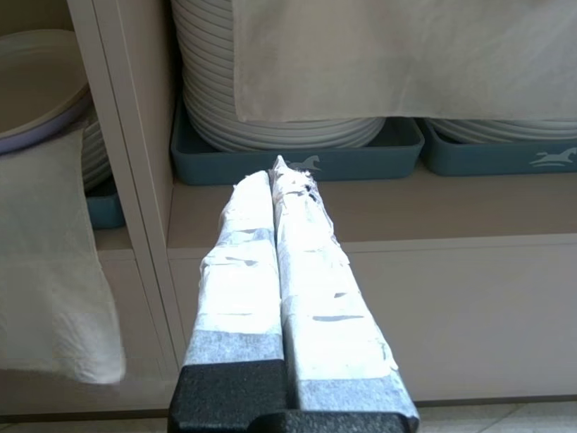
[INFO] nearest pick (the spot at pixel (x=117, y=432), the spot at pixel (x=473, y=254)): The spot at pixel (x=473, y=254)
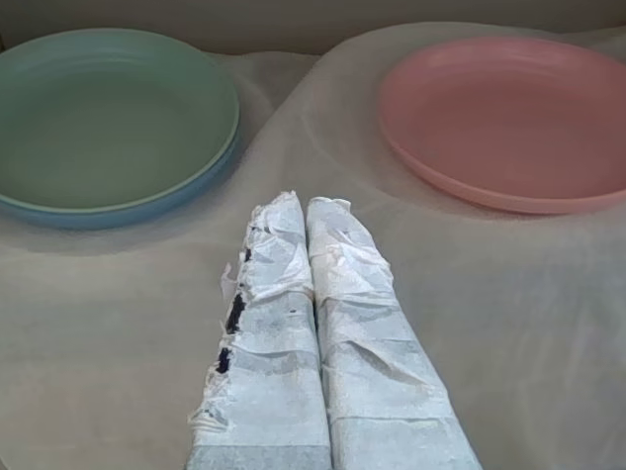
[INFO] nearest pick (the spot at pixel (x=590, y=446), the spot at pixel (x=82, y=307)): The spot at pixel (x=82, y=307)
